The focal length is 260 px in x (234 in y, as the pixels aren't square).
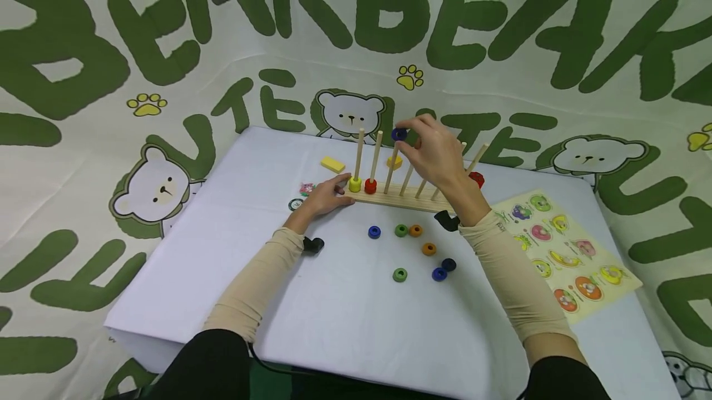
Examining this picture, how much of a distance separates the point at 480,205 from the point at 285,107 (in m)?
0.573

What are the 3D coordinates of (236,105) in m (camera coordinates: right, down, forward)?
(-0.315, -0.264, 0.648)

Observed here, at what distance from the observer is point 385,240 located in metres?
0.571

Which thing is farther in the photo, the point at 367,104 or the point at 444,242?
the point at 367,104

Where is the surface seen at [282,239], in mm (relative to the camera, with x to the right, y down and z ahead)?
(-138, 77, 448)

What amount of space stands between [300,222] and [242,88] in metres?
0.415

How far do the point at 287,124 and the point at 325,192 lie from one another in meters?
0.321

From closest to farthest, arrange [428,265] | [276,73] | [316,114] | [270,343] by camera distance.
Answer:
[270,343] → [428,265] → [276,73] → [316,114]

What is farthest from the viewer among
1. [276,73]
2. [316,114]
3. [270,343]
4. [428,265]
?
[316,114]

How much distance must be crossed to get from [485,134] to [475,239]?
1.264 feet

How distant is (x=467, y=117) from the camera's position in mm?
610

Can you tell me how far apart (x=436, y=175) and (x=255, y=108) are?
57.1cm

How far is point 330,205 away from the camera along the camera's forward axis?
1.809 ft

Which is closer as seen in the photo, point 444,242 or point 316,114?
point 444,242

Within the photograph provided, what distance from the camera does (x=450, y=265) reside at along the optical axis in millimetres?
527

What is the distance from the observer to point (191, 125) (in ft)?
1.893

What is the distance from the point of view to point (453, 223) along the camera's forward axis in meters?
0.424

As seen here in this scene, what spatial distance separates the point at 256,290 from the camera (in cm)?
39.2

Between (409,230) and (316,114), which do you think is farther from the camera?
(316,114)

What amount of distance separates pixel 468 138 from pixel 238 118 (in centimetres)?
60.4

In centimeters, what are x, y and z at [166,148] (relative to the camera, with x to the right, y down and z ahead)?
(-41.5, -12.0, 54.5)

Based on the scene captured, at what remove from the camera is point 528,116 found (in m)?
0.593

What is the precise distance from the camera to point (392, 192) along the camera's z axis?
2.073 feet
